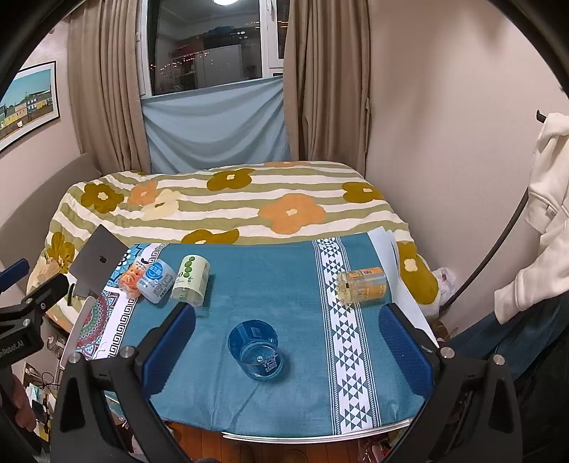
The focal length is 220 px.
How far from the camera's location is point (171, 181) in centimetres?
117.8

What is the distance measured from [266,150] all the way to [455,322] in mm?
1603

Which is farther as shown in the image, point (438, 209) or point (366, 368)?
point (438, 209)

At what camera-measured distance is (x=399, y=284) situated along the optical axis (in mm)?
341

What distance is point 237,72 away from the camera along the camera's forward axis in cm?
118.3

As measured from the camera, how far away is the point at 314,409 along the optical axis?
24.7 cm

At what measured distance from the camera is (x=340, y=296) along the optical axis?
38.8cm

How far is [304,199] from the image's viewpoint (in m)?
1.01

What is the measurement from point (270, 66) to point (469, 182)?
4.577 ft

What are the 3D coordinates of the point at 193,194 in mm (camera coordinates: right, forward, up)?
(-488, 1077, 259)

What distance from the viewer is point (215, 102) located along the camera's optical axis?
1.27m

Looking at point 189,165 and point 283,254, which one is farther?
point 189,165

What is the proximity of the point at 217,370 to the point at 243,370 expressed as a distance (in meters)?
0.04

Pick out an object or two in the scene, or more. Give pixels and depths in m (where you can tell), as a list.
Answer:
- teal tablecloth (270, 285): 0.428 m
- blue transparent cup (257, 351)
- orange-labelled cup (361, 285): 0.354 m

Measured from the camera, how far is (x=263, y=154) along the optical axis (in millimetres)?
1576

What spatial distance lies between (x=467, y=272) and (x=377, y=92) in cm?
112.4

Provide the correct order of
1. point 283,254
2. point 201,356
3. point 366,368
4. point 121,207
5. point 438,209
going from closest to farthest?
point 366,368
point 201,356
point 283,254
point 438,209
point 121,207

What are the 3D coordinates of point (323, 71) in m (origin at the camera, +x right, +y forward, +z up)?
(0.243, 1.065, 1.089)
